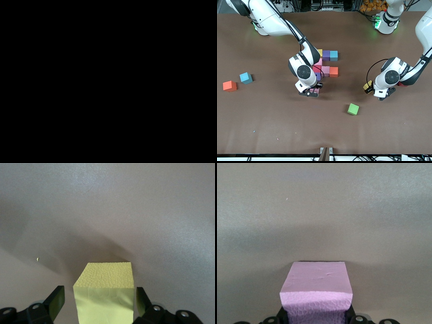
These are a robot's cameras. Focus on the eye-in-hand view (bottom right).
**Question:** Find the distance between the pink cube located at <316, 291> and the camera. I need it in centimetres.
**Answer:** 11.8 centimeters

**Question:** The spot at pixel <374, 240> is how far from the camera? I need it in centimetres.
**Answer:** 17.7 centimeters

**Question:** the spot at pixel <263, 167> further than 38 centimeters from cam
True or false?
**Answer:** false

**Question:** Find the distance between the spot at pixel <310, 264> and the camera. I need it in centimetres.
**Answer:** 16.9 centimeters

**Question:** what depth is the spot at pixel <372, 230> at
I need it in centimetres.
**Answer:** 17.5 centimeters

